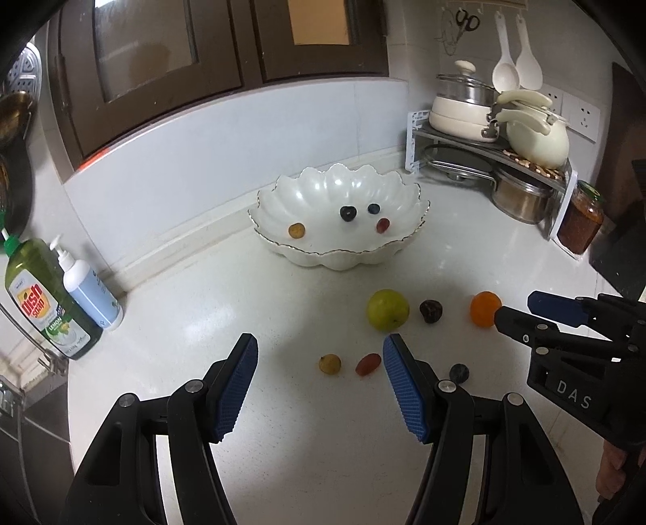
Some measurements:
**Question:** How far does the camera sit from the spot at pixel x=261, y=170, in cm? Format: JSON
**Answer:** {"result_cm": 43.5}

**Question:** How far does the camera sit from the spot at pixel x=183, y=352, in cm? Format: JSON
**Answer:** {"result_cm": 28.3}

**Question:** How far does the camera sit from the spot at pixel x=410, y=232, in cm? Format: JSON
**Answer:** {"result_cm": 33.7}

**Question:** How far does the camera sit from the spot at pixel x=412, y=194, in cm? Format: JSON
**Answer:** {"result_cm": 38.9}

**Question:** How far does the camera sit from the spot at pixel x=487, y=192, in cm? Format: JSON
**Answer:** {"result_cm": 50.6}

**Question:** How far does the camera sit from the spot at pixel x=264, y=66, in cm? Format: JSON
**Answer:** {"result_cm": 35.5}

